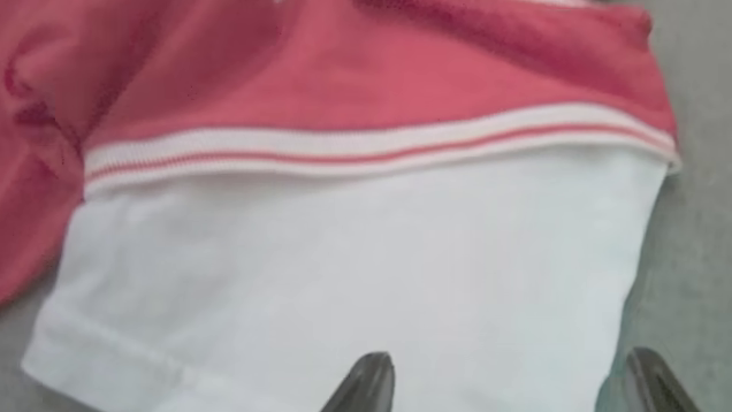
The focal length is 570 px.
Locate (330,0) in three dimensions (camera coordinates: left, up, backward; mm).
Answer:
(10, 70, -222)

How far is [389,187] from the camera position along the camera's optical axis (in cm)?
17.1

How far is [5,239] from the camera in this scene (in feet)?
0.560

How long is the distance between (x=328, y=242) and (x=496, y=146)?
0.184 feet

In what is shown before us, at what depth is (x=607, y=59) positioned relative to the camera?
0.181 m

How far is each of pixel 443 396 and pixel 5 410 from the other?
0.344 feet

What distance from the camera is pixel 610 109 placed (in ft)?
0.551

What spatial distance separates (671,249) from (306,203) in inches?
4.07

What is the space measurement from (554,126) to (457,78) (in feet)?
0.138

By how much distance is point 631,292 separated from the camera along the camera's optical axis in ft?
0.453

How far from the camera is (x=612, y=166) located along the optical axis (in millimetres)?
157

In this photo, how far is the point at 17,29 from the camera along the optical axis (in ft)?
0.677

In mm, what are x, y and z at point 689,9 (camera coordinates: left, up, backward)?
(-133, 83, -231)

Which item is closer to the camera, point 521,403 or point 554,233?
point 521,403

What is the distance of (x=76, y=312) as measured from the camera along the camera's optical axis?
14.7cm

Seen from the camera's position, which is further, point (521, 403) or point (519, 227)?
point (519, 227)

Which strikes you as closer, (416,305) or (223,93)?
(416,305)

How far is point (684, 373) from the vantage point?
121 millimetres

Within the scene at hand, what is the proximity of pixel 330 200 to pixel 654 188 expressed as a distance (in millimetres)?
92

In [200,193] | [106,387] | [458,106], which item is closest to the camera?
[106,387]

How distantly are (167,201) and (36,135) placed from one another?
0.137ft

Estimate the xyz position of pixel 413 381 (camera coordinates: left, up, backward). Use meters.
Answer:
(-0.010, -0.040, -0.129)

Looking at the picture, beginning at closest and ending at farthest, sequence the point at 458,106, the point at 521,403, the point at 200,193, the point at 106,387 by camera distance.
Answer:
the point at 521,403 → the point at 106,387 → the point at 200,193 → the point at 458,106
